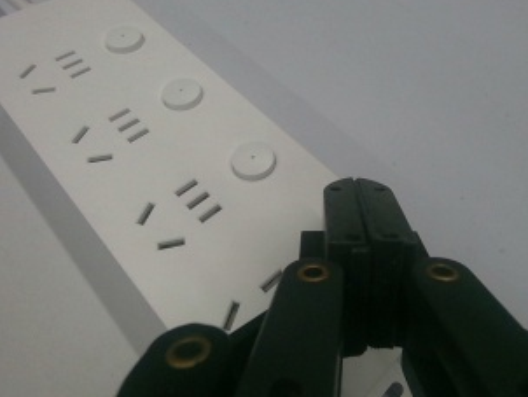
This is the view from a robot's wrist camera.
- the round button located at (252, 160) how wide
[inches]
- 0.6 in, roughly.
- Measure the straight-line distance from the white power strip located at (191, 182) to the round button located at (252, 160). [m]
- About 0.021 m, straight-line.
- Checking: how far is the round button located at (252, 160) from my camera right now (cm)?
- That's 12.6 cm.
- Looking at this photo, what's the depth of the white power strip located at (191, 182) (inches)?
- Roughly 4.8 in from the viewpoint.
